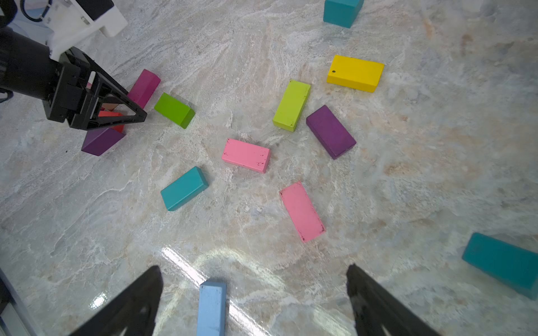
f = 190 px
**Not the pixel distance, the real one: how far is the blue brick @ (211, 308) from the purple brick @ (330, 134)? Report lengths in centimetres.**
Approximately 23.3 cm.

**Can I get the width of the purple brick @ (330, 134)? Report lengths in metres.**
Approximately 0.033 m.

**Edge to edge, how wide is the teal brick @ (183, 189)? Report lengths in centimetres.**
Approximately 3.2 cm.

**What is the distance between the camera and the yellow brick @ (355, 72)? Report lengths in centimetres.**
Approximately 23.9 cm.

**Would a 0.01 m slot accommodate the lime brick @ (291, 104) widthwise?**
Nope.

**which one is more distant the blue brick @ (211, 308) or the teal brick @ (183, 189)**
The teal brick.

